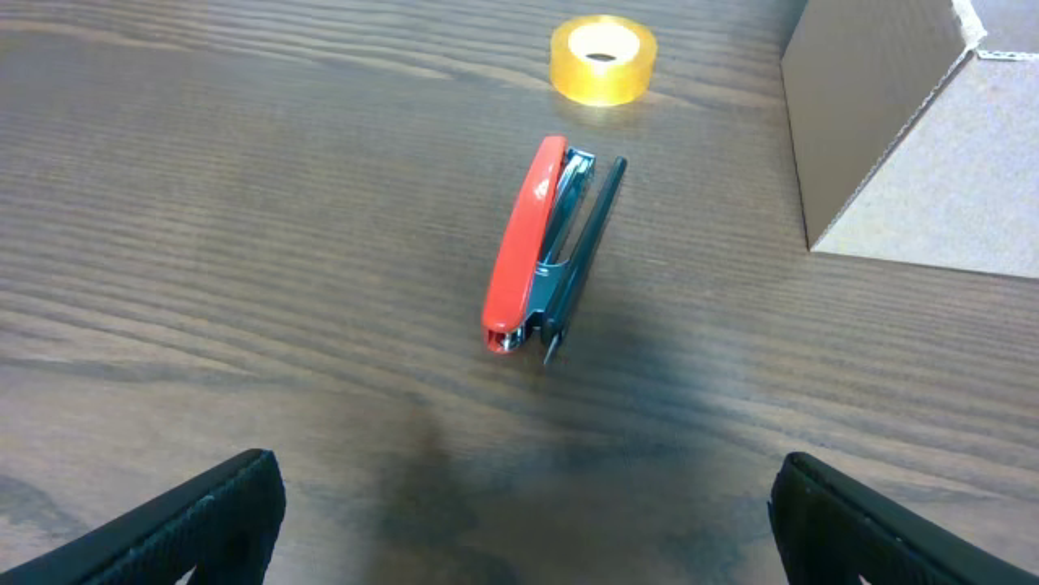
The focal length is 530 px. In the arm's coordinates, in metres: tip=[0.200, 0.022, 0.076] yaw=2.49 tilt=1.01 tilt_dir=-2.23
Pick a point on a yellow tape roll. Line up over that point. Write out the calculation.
Yellow tape roll: at (604, 46)
Going straight down, the gripper lands at: (518, 541)
Offset right in the picture ≈ 0.043 m
Offset up in the picture ≈ 0.243 m
Picture right, in the arm's axes = (cos(yaw), sin(yaw)) = (cos(2.49), sin(2.49)) = (-0.795, 0.606)
Picture up, in the arm's axes = (-sin(yaw), cos(yaw)) = (-0.606, -0.795)
Move = offset right × picture right + offset up × picture up = 0.043 × (-0.795, 0.606) + 0.243 × (-0.606, -0.795) = (-0.181, -0.167) m
Target = tip + move = (0.200, 0.022) + (-0.181, -0.167) = (0.019, -0.145) m
Length of the move = √((-0.181)² + (-0.167)²) = 0.246 m
Lined up before the move (within 0.02 m)? 0.246 ≥ 0.02, so no
